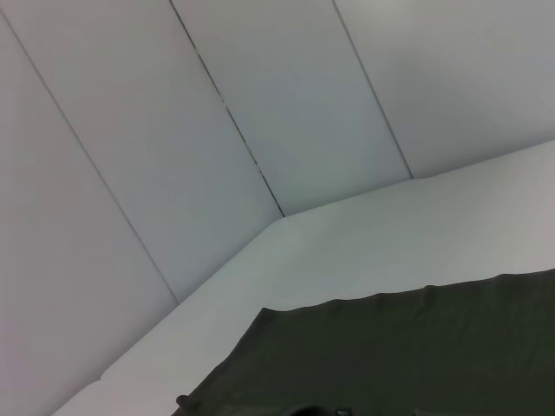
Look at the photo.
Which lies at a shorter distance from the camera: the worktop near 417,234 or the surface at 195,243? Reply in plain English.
The worktop near 417,234 is nearer.
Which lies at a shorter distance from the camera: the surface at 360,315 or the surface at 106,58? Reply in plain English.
The surface at 360,315 is nearer.
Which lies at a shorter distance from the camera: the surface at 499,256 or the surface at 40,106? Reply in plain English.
The surface at 499,256 is nearer.
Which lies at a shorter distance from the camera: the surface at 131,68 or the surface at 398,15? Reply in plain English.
The surface at 398,15 is nearer.
